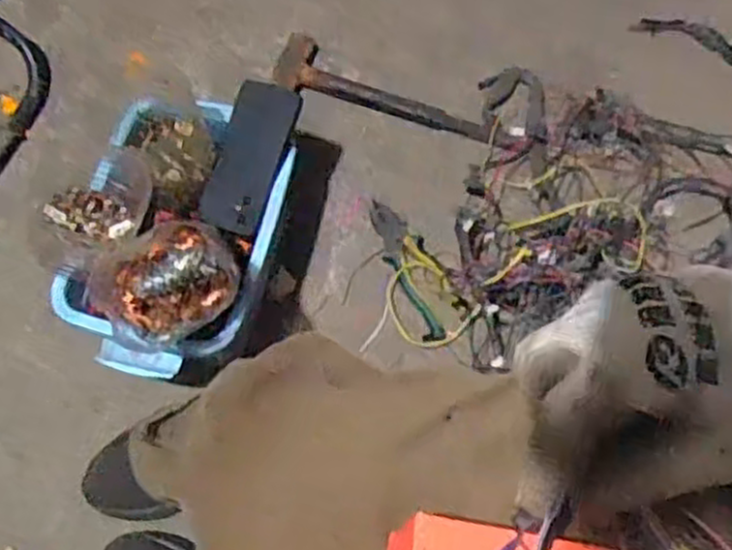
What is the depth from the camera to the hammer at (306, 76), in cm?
100.9
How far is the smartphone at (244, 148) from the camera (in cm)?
81.7
